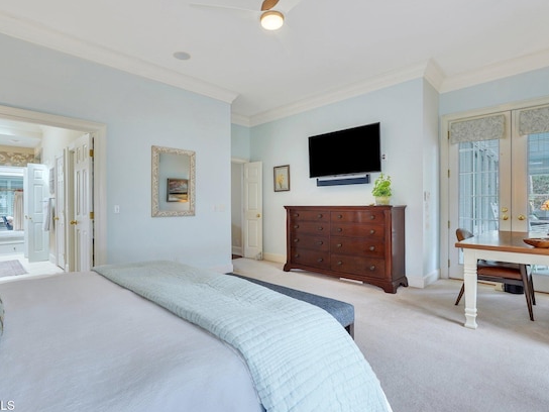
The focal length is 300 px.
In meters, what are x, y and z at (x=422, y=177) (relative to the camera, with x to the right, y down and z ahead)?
(1.93, -0.37, 4.04)

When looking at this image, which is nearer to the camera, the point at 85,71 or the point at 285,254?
the point at 85,71

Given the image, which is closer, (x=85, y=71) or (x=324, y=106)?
(x=85, y=71)

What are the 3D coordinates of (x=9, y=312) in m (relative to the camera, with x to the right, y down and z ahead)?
(-1.19, 0.48, 1.26)

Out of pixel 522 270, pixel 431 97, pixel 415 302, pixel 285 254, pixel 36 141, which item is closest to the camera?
pixel 522 270

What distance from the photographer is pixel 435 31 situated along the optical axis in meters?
3.25

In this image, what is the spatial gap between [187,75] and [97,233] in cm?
239

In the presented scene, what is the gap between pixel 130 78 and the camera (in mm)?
3640

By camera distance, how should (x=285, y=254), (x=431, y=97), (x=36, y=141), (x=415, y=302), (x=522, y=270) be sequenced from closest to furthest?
(x=522, y=270), (x=415, y=302), (x=431, y=97), (x=285, y=254), (x=36, y=141)

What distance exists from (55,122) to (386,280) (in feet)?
13.8

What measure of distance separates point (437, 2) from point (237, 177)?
499 cm

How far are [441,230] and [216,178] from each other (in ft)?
11.2

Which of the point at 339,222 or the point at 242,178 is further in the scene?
the point at 242,178

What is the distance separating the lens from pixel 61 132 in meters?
4.95

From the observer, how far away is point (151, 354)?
912mm

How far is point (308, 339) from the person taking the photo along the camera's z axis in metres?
1.12

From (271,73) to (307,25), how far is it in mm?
1118

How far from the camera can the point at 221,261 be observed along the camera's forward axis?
183 inches

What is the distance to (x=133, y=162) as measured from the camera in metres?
3.68

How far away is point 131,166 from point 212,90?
170 cm

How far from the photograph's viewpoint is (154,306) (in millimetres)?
1375

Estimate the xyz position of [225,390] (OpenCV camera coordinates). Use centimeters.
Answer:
(-15, 54, 87)

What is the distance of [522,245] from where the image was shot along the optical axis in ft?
8.26
